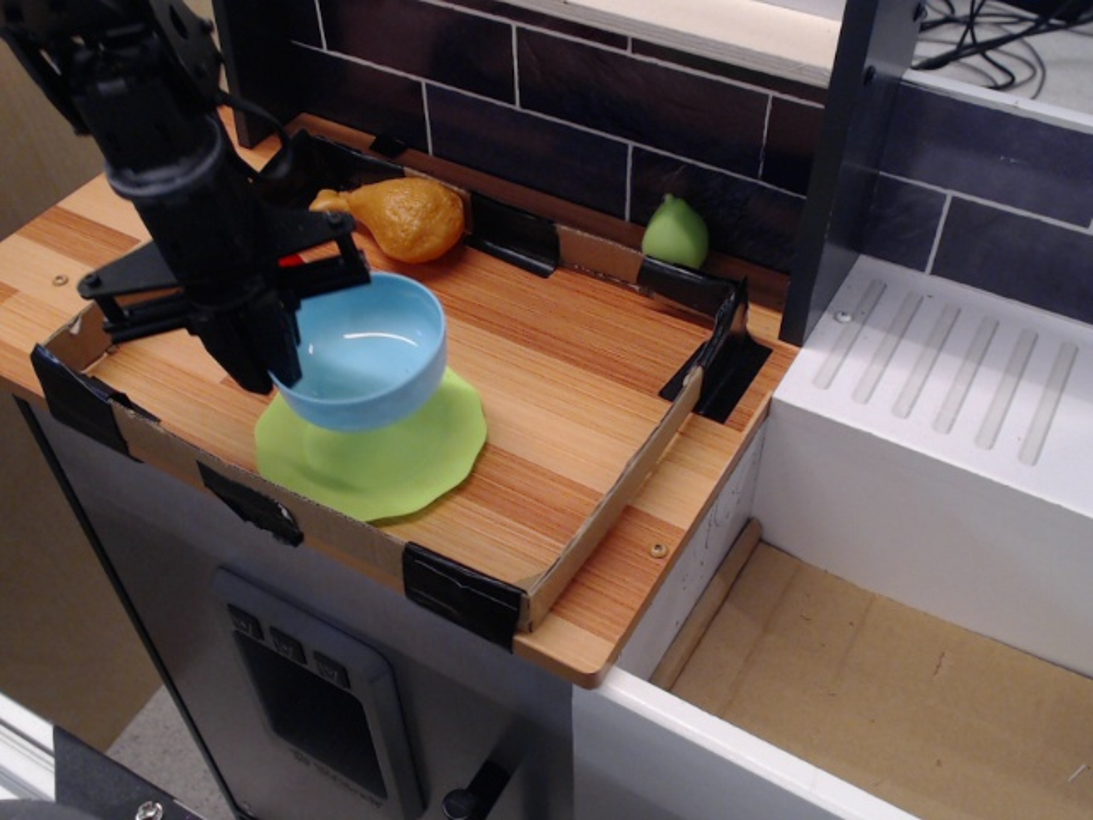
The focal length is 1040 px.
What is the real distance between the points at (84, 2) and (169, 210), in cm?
9.6
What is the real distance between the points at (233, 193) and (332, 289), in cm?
5.4
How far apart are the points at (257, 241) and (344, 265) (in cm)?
3.3
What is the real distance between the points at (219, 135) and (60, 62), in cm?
5.1
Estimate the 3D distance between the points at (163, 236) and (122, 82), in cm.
5.8
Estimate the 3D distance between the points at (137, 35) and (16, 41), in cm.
3.6
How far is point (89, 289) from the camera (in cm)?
37.9
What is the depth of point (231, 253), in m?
0.370
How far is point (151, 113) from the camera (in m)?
0.320
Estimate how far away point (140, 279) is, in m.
0.379
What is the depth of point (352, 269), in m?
0.396
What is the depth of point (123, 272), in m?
0.382
